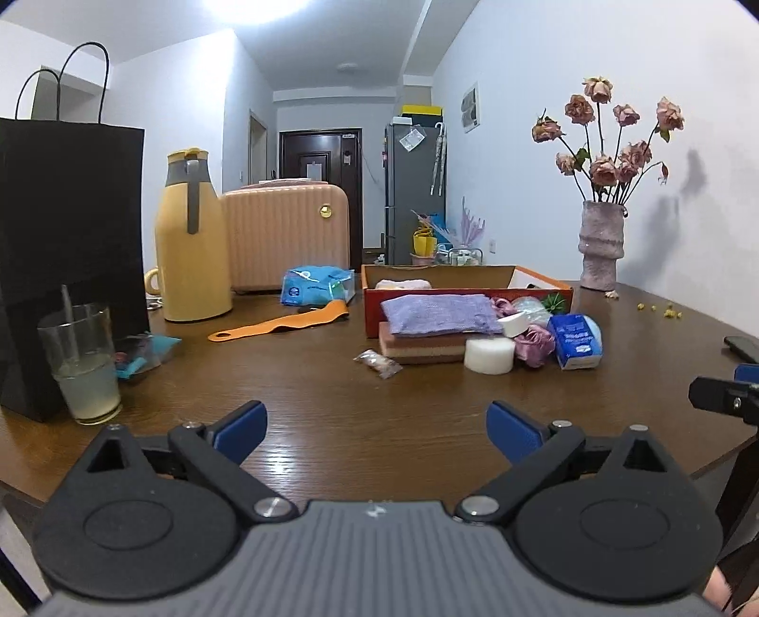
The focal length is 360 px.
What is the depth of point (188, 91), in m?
2.28
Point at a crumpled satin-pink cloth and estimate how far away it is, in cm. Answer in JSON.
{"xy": [538, 345], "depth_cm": 38.9}
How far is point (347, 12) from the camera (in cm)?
217.4
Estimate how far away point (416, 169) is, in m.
3.11
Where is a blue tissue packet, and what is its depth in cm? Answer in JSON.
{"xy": [576, 341], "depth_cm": 38.4}
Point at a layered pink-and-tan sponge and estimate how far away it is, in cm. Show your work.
Location: (424, 349)
Opposite edges: (379, 340), (464, 353)
Span in pixels = √((464 − 379)² + (353 − 340)²) = 86 px
Real span ≈ 10.2 cm
Distance from the camera = focal length × real span ÷ span in pixels = 360 × 10.2 ÷ 86 = 42.7 cm
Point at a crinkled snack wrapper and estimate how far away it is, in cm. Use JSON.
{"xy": [378, 363], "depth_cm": 38.6}
